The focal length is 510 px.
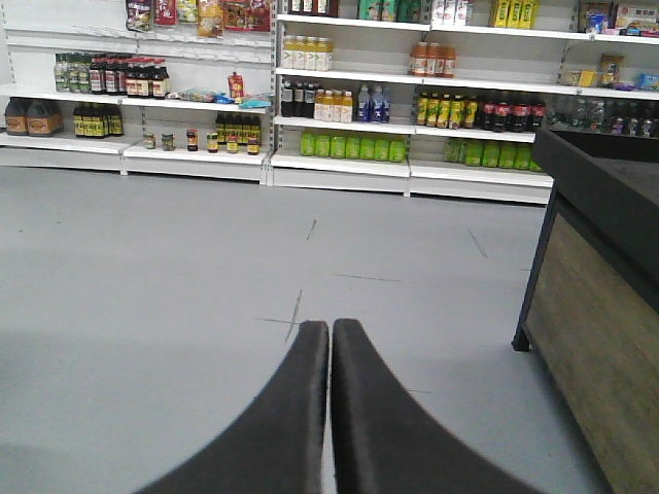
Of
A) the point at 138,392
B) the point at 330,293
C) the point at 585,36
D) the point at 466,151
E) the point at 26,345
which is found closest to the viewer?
the point at 138,392

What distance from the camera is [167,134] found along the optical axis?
3325mm

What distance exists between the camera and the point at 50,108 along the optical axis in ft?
11.34

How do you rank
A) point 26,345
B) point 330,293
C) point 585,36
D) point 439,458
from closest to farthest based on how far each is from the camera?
point 439,458 → point 26,345 → point 330,293 → point 585,36

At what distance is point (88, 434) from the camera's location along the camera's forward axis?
51.54 inches

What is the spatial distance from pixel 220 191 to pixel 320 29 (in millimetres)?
1238

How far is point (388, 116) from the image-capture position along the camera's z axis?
329.4cm

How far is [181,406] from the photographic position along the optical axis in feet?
4.67

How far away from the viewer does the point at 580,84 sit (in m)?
3.11

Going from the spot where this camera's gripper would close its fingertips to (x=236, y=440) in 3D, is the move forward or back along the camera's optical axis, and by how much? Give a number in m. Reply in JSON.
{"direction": "back", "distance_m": 0.050}

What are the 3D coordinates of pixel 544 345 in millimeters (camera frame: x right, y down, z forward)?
(650, 342, 1538)

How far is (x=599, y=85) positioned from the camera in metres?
3.19

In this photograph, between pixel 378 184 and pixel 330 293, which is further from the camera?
pixel 378 184

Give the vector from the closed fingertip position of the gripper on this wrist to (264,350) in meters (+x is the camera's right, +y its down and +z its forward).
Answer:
(-0.207, 0.361, 1.554)

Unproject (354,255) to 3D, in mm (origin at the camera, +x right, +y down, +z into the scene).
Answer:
(129, 115, 2388)

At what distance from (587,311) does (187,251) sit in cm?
165.5

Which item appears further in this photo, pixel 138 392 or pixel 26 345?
pixel 26 345

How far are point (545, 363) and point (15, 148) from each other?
3325mm

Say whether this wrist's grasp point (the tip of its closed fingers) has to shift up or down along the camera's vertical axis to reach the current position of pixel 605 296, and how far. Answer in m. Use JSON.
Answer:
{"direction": "down", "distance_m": 0.125}

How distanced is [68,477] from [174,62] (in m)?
2.87

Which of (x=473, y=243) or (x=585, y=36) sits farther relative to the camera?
(x=585, y=36)

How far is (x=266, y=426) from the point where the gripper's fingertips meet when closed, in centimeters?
4.7

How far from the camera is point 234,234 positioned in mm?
2541

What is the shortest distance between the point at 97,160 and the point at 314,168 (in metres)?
1.40

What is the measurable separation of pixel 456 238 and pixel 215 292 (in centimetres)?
131.8

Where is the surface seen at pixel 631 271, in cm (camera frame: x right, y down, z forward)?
(65.6, 8.6, 110.7)

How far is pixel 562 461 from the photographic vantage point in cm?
132.7
